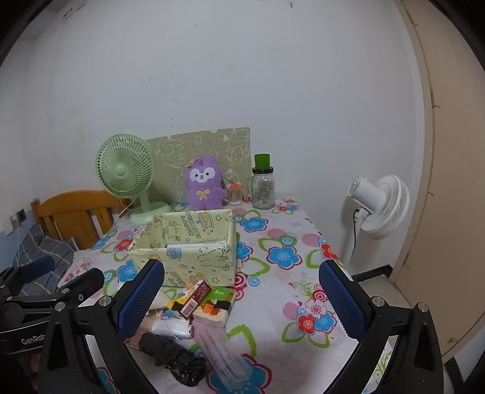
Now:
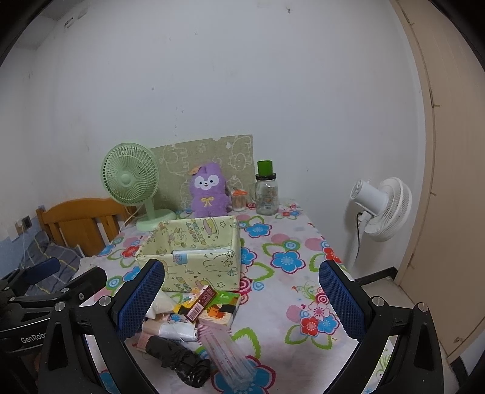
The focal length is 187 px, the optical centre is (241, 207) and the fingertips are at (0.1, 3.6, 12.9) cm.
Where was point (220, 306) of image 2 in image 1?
[215, 302]
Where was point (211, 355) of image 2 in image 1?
[206, 353]
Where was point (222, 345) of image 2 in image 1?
[217, 342]
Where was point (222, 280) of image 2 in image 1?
[217, 275]
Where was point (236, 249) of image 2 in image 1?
[232, 243]
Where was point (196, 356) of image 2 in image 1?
[191, 354]
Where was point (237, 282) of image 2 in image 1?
[233, 278]
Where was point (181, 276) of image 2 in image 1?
[175, 271]
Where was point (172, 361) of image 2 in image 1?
[166, 359]
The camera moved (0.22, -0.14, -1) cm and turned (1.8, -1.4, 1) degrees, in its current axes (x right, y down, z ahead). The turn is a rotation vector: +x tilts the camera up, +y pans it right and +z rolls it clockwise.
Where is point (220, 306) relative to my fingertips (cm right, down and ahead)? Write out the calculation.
In image 1: (215, 302)
Lens distortion: too large to triangulate
Depth ≈ 28.1 cm
Right of the camera ≈ -3.4 cm
Down from the camera ≈ 16.6 cm
From the fingertips = (right, down, depth) - fingertips = (-3.4, 16.6, 28.1) - (0.1, 3.6, 12.9) = (-3.5, 13.0, 15.2) cm
If I closed now, would that point be between the fingertips? no
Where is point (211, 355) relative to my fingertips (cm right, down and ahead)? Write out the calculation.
In image 1: (206, 353)
Lens distortion: too large to triangulate
Depth ≈ 19.5 cm
Right of the camera ≈ -4.0 cm
Down from the camera ≈ 20.3 cm
From the fingertips = (right, down, depth) - fingertips = (-4.0, 20.3, 19.5) - (0.1, 3.6, 12.9) = (-4.1, 16.7, 6.6) cm
If I closed now, would that point be between the fingertips? no
